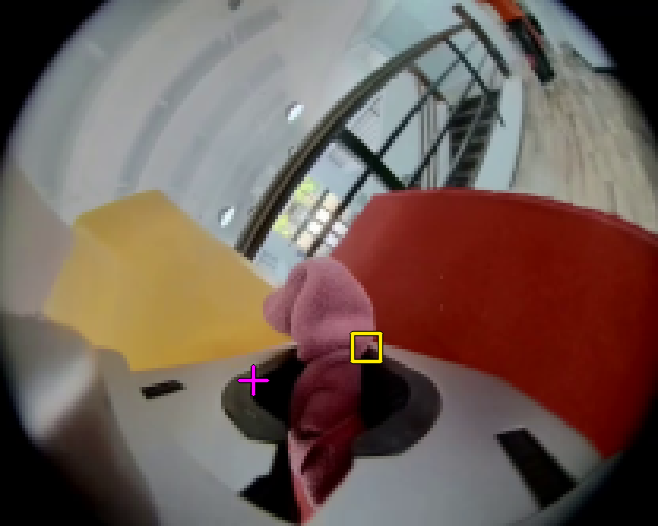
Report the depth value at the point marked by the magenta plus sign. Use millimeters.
40 mm
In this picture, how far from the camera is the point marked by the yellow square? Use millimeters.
64 mm
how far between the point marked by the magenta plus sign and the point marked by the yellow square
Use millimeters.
47 mm
